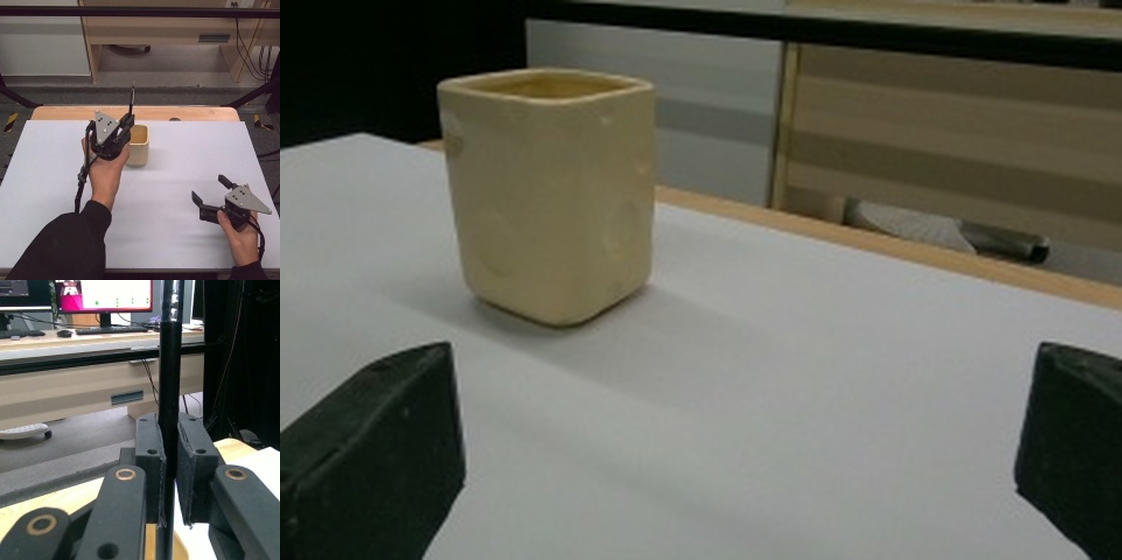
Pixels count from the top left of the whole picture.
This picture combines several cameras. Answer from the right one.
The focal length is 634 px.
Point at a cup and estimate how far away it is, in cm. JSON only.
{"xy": [551, 193], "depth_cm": 27.2}
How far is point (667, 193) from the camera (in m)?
0.57
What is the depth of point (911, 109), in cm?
132.9
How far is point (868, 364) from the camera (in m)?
0.30
